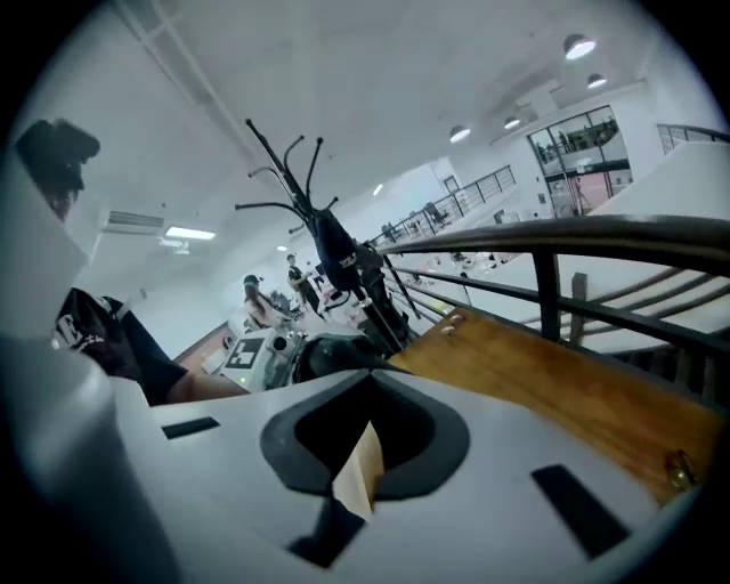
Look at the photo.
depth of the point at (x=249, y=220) 3374 millimetres.
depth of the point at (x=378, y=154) 3603 millimetres.
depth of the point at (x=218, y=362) 2565 millimetres.
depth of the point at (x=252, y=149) 2057 millimetres.
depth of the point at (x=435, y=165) 4434 millimetres.
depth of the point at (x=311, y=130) 2486 millimetres.
